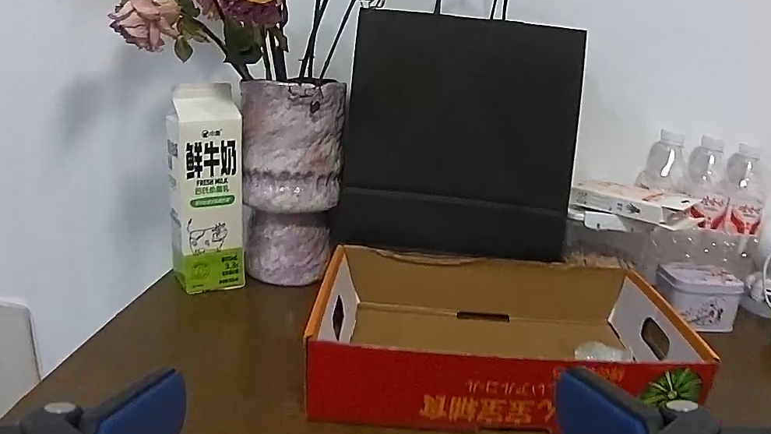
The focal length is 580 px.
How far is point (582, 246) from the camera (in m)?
0.65
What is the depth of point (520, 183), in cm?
61.9
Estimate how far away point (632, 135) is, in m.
0.70
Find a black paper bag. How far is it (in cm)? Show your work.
Position in the image: (462, 111)
Edges: (351, 82), (578, 110)
Size in pixels = sqrt((578 - 351)**2 + (110 - 82)**2) = 229 px
Physical size ~ 24.8 cm
Distance = focal length * physical size / size in pixels = 580 * 24.8 / 229 = 62.8 cm
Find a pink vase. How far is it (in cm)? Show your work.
Position in the image: (293, 125)
Edges: (287, 284), (293, 83)
Size in pixels = sqrt((293 - 287)**2 + (284 - 83)**2) = 201 px
Physical size ~ 23.4 cm
Distance = focal length * physical size / size in pixels = 580 * 23.4 / 201 = 67.5 cm
